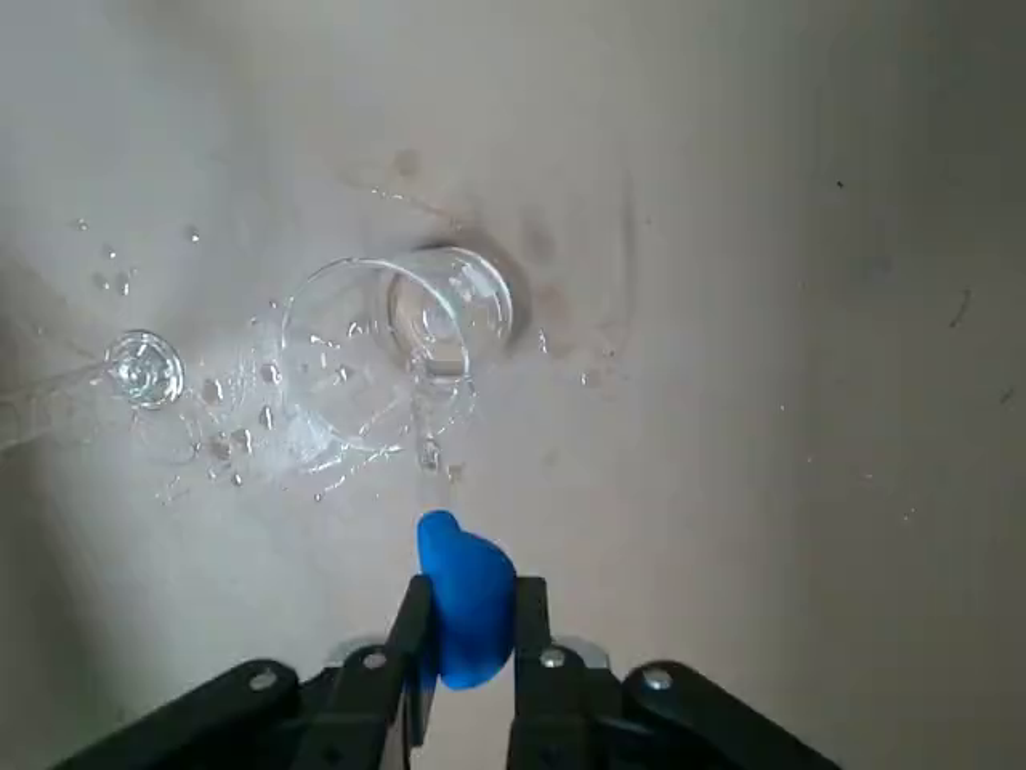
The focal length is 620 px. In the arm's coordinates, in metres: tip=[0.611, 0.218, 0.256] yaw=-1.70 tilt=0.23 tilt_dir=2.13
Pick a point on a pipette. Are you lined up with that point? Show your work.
Pipette: at (468, 610)
Going straight down, the gripper lands at: (481, 605)
Error right in the image ~ 0.002 m
Error up in the image ~ 0.010 m
Image right, in the arm's axes = (cos(yaw), sin(yaw)) = (cos(-1.70), sin(-1.70)) = (-0.129, -0.992)
Image up, in the arm's axes = (-sin(yaw), cos(yaw)) = (0.992, -0.129)
Move = error right * image right + error up * image up = 0.002 * (-0.129, -0.992) + 0.010 * (0.992, -0.129) = (0.010, -0.003) m
Target = tip + move = (0.611, 0.218) + (0.010, -0.003) = (0.621, 0.215) m
Length of the move = sqrt(0.010**2 + (-0.003)**2) = 0.010 m
Lined up (within 0.02 m)? 0.010 < 0.02, so yes
